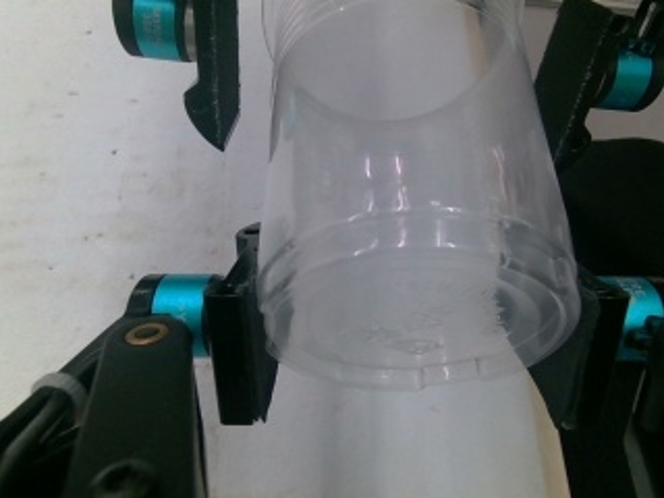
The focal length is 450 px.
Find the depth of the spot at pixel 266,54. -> 26.3 cm
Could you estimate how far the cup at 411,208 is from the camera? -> 7.2 cm
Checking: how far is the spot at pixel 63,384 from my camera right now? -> 6.9 cm
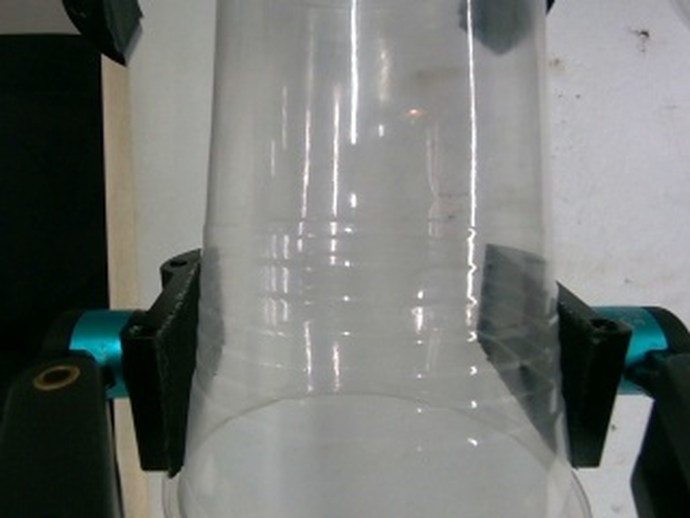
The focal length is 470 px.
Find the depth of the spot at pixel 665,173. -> 23.8 cm
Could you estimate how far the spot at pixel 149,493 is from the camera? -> 18.5 cm
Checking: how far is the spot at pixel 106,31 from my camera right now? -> 8.8 cm
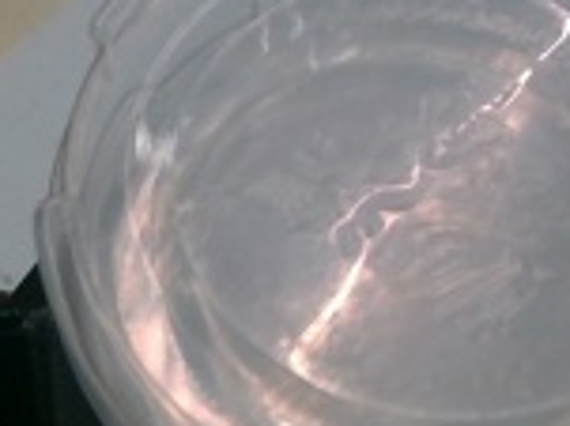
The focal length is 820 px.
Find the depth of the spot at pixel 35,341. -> 8.0 cm
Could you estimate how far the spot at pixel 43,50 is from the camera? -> 30.2 cm
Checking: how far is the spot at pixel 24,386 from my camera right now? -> 8.0 cm
